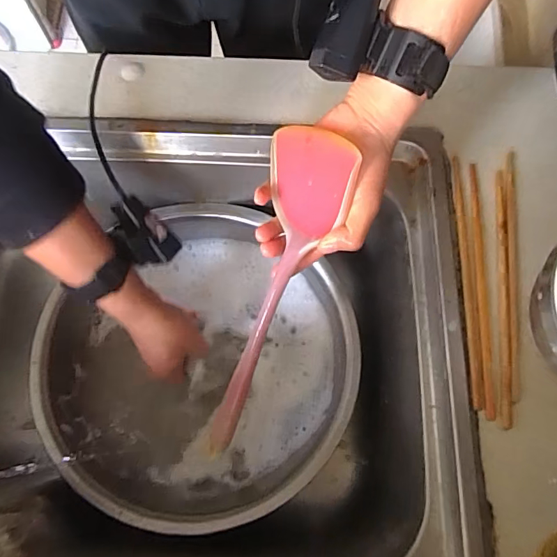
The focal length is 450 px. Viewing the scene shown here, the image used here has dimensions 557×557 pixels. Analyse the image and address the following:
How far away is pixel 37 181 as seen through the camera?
1.041ft

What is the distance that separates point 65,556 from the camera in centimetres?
38.7

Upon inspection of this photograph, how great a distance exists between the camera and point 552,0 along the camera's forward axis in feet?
1.701

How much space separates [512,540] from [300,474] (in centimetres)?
18.5

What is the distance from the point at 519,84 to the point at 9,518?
2.051ft

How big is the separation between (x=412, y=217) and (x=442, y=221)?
0.031 meters

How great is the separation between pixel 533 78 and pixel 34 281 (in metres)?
0.667

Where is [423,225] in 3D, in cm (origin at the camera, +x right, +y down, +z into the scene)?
(13.7, -5.0, 42.6)

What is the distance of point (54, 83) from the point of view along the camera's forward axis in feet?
1.480

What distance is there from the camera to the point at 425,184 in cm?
42.9

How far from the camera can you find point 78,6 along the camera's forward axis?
1.648ft

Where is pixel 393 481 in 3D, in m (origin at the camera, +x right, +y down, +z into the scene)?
(0.108, 0.189, 0.420)

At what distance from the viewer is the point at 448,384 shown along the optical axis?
37.3cm

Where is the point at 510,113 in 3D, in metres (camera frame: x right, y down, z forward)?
(0.239, -0.170, 0.464)

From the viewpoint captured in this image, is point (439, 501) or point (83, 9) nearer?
point (439, 501)

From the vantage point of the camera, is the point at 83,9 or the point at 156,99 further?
the point at 83,9

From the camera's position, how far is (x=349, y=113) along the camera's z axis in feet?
1.161

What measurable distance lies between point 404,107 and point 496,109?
190 mm

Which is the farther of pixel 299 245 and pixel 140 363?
pixel 140 363

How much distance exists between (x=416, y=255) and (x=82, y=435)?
39.4 cm

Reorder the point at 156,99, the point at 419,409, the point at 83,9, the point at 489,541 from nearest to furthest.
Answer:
the point at 489,541 < the point at 419,409 < the point at 156,99 < the point at 83,9

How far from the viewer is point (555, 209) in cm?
41.3

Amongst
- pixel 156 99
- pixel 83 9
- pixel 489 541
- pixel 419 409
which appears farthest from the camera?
pixel 83 9
